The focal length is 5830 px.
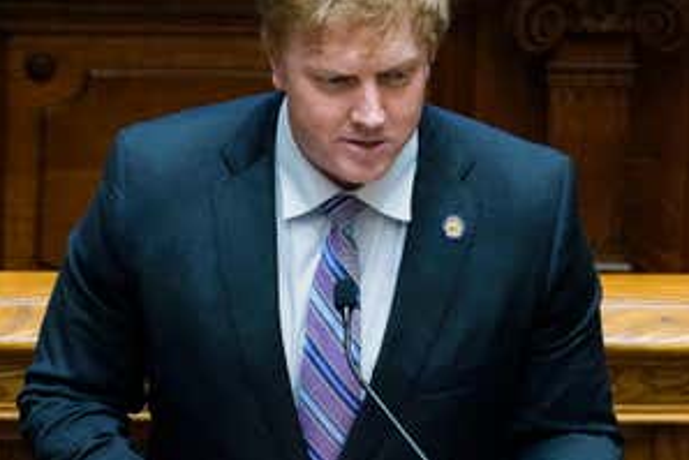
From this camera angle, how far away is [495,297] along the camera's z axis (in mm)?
6092

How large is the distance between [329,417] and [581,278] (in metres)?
0.33

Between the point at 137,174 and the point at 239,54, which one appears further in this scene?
the point at 239,54

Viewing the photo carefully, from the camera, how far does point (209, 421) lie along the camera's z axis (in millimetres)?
6075

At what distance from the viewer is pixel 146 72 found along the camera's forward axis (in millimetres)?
11273

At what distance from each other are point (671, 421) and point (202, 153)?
1203 mm

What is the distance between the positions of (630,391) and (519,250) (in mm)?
1068

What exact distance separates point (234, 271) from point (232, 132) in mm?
191

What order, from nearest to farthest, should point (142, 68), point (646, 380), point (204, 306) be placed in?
point (204, 306)
point (646, 380)
point (142, 68)

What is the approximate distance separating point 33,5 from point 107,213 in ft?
16.7

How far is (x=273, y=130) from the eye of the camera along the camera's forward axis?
6.16 metres

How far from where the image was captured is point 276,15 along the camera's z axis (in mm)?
5757

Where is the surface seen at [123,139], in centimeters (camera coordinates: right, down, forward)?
(-23, -10, 619)

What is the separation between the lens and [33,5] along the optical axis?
11198mm

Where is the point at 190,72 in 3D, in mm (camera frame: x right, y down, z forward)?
(-298, -304, 11288)

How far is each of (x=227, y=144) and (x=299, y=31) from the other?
1.57 feet

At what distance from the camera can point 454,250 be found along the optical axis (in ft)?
19.9

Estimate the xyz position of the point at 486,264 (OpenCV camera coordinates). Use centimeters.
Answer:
(15, 4, 609)

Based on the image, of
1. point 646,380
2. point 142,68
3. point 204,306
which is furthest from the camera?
point 142,68

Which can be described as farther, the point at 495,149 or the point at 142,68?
the point at 142,68

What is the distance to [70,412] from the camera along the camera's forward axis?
6.03 metres

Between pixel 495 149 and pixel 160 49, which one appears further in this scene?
pixel 160 49

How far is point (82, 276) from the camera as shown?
613cm
